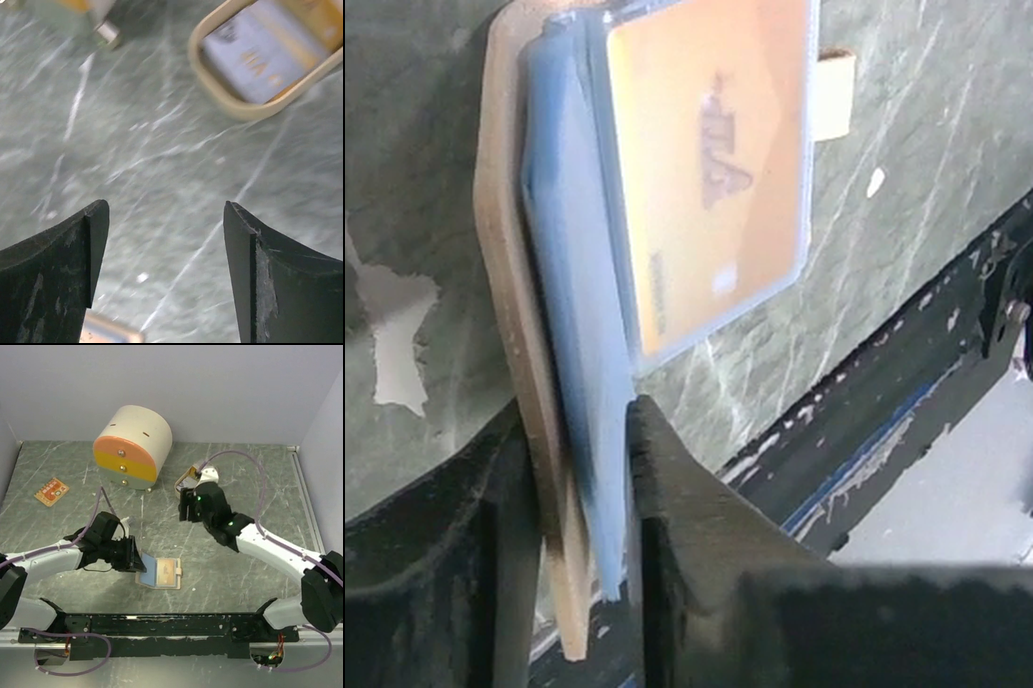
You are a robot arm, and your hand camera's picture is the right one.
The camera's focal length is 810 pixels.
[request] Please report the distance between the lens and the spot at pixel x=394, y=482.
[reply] It's about 17.5 centimeters away.
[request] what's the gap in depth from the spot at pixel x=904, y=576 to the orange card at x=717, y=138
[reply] Close to 15.4 centimeters.
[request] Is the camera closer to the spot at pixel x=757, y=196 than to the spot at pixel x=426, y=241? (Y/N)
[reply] N
